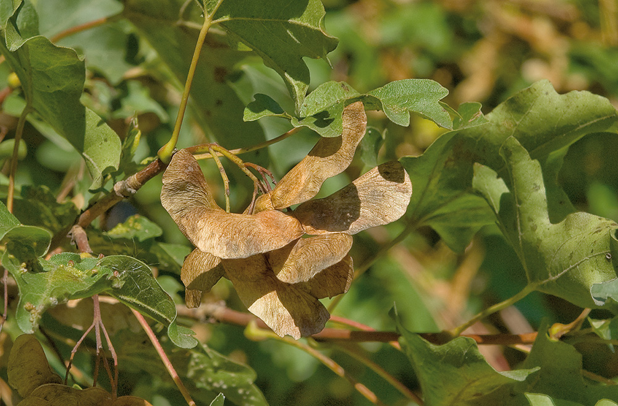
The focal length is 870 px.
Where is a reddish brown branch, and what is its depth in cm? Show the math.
Pixel: (342, 333)
Edges: (179, 313), (530, 343)
Apparent size = √((530 − 179)² + (343 − 313)²) = 352 px
Real size ≈ 8.8 cm
Distance from the camera = focal length × real size / apparent size = 870 × 8.8 / 352 = 21.8 cm
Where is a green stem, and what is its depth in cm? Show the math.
Pixel: (249, 148)
Edges: (195, 157), (299, 130)
Apparent size = √((299 − 195)² + (157 − 130)²) = 107 px
Real size ≈ 2.2 cm
Distance from the camera = focal length × real size / apparent size = 870 × 2.2 / 107 = 17.9 cm
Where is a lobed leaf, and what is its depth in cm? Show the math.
Pixel: (379, 99)
Edges: (245, 109), (477, 103)
Apparent size = √((477 − 245)² + (109 − 103)²) = 232 px
Real size ≈ 4.6 cm
Distance from the camera = focal length × real size / apparent size = 870 × 4.6 / 232 = 17.2 cm
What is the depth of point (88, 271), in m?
0.168
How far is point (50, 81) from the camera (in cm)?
19.2
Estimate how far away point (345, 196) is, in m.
0.172
